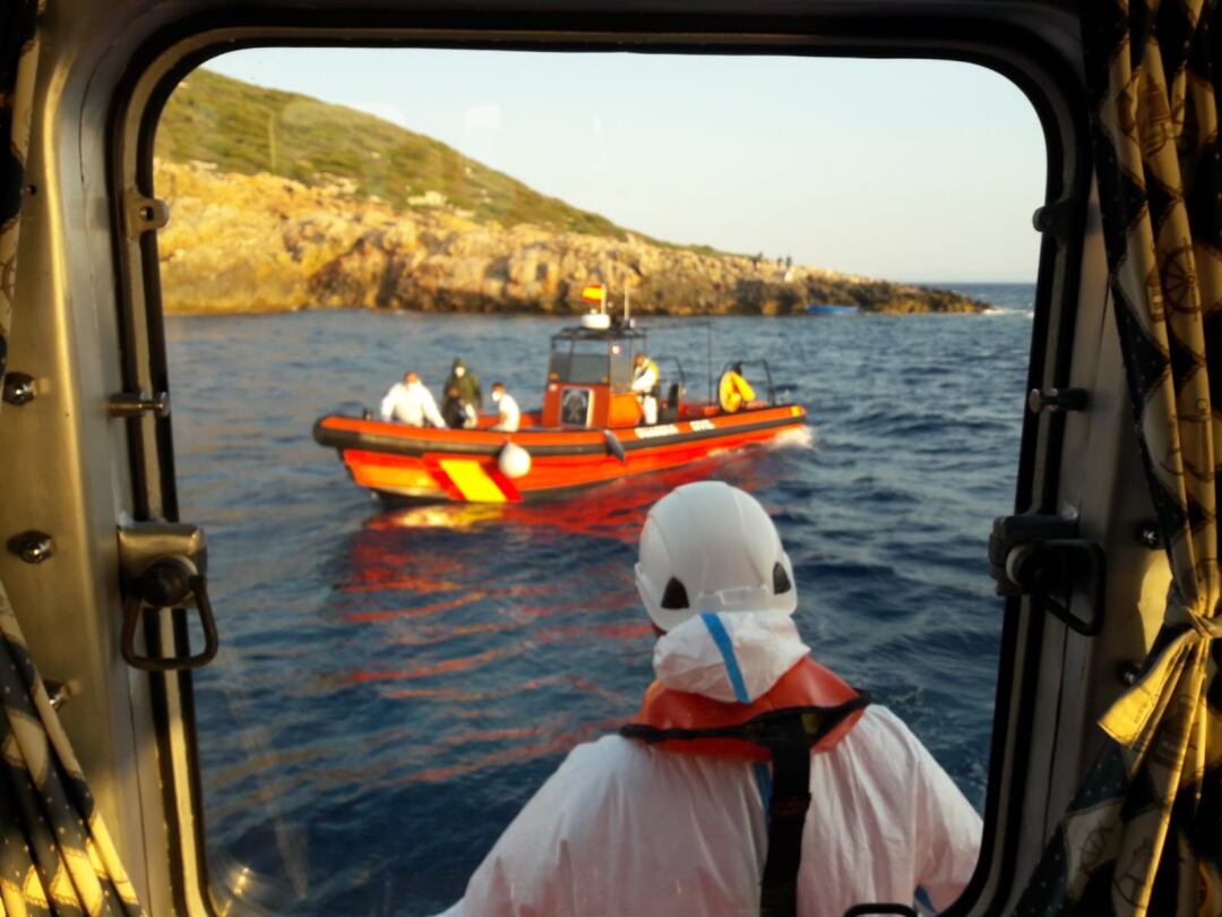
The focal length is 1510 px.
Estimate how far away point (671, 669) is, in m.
2.120
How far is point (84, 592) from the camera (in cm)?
225.3
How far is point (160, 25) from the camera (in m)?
2.352
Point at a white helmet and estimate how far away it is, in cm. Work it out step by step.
Pixel: (712, 556)
Opposite edges: (640, 546), (792, 568)
Size in the image = √((792 − 640)² + (568 − 546)²) = 154 px
True size ≈ 23.5 cm
Depth = focal length × true size ÷ size in the image = 1510 × 23.5 ÷ 154 = 230.4 cm
